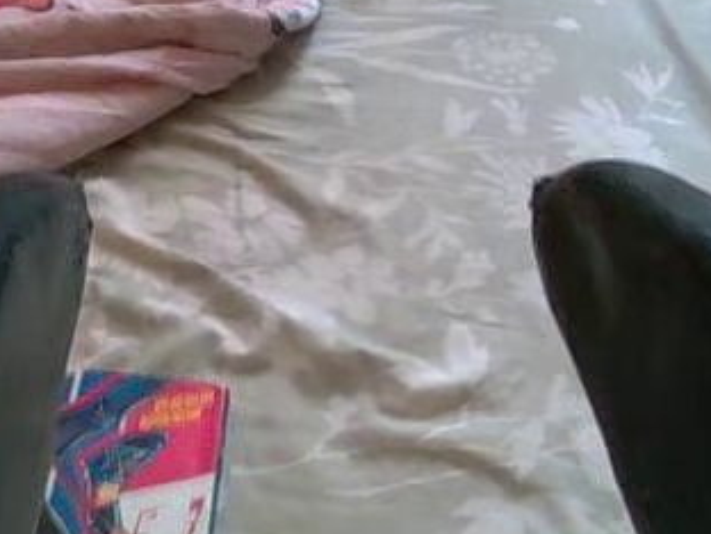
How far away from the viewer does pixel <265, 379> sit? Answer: around 48.2 centimetres
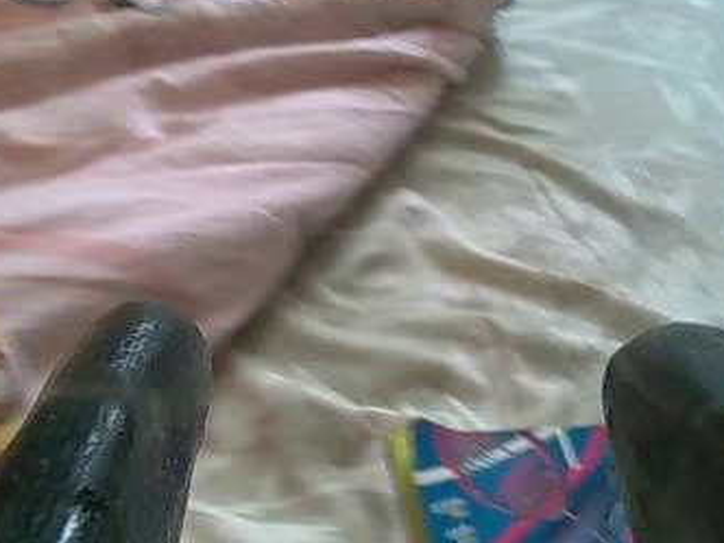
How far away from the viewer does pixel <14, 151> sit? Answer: around 35.8 centimetres
